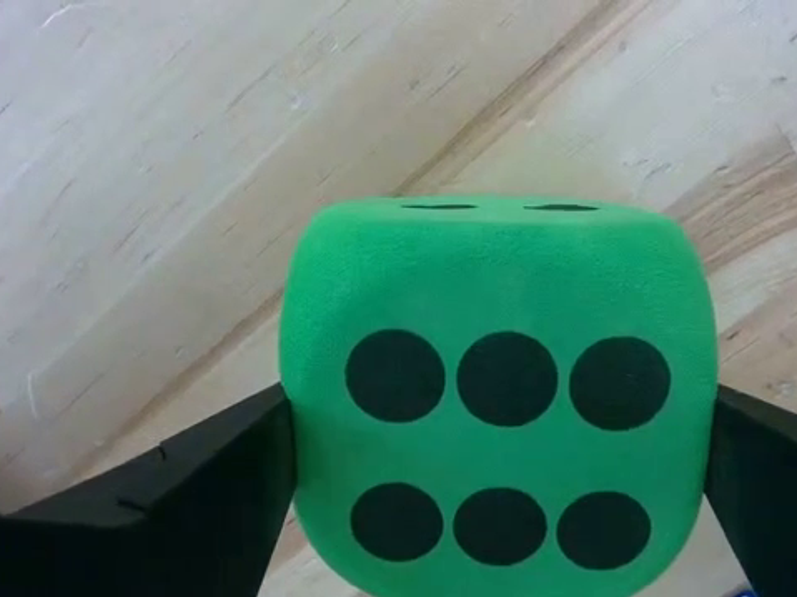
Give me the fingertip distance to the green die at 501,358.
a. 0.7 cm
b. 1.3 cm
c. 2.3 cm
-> c
